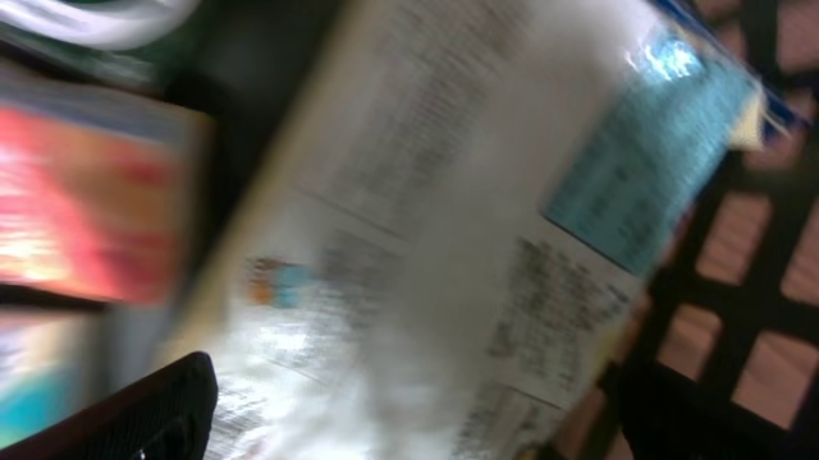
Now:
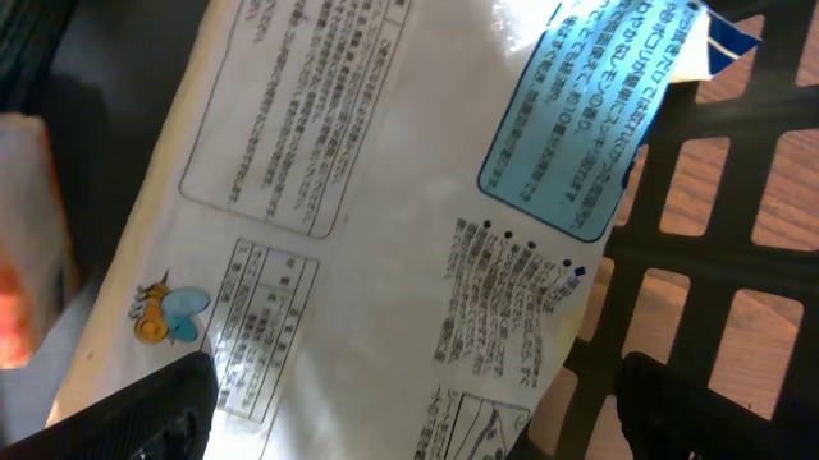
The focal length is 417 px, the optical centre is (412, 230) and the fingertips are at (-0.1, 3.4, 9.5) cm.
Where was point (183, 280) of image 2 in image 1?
[286, 257]
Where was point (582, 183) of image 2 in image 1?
[635, 222]
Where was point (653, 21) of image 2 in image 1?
[715, 95]
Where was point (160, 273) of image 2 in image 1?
[269, 249]
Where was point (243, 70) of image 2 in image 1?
[361, 96]
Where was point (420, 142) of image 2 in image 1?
[494, 171]
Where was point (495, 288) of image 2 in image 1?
[545, 302]
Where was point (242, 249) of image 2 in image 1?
[337, 242]
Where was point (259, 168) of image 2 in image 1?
[360, 173]
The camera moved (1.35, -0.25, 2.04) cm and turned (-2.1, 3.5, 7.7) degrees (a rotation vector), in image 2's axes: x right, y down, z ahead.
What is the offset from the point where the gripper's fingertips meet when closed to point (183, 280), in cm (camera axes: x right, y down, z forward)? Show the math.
Match in image 1: (286, 257)
Lens distortion: small
With the camera's turn undone = (286, 257) rotated by (2.1, -3.5, -7.7) degrees = (262, 261)
Shift in x = 262 - 183 = 79 px
Pixels from centre = 262 - 412 = -150 px
Depth = (focal length · move right - pixels from centre · move ahead) / shift = (417 · 1.35 - (-150) · 2.04) / 79 = (562.95 - (-306)) / 79 = 868.95 / 79 = 11.0 cm
Right of the camera = (x - centre x) · depth / focal length = (183 - 412) · 11.0 / 417 = -6.0 cm
Down from the camera = (y - centre y) · depth / focal length = (280 - 230) · 11.0 / 417 = 1.3 cm
From the fingertips = (right, down, depth) - fingertips = (-6.0, 1.3, 11.0) - (-0.1, 3.4, 9.5) = (-5.9, -2.1, 1.5) cm
Between the fingers? no
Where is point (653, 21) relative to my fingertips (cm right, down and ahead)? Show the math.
Match in image 1: (715, 95)
Lens distortion: small
With the camera's turn undone = (715, 95) rotated by (2.1, -3.5, -7.7) degrees = (661, 47)
Shift in y = 47 - 21 = 26 px
Pixels from centre = 47 - 230 = -183 px
Depth = (focal length · move down - pixels from centre · move ahead) / shift = (417 · (-0.25) - (-183) · 2.04) / 26 = (-104.25 - (-373.32)) / 26 = 269.07 / 26 = 10.3 cm
Right of the camera = (x - centre x) · depth / focal length = (653 - 412) · 10.3 / 417 = 6.0 cm
Down from the camera = (y - centre y) · depth / focal length = (21 - 230) · 10.3 / 417 = -5.2 cm
From the fingertips = (right, down, depth) - fingertips = (6.0, -5.2, 10.3) - (-0.1, 3.4, 9.5) = (6.1, -8.6, 0.8) cm
Between the fingers? no
